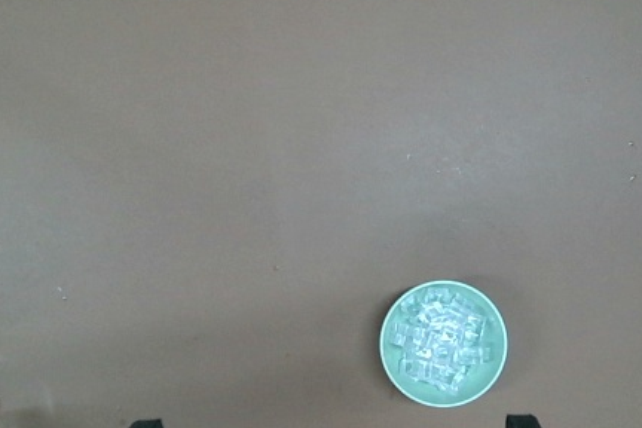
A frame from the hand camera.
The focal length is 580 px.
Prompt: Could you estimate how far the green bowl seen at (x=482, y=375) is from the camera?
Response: 612 mm

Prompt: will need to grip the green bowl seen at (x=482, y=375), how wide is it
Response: 136 mm

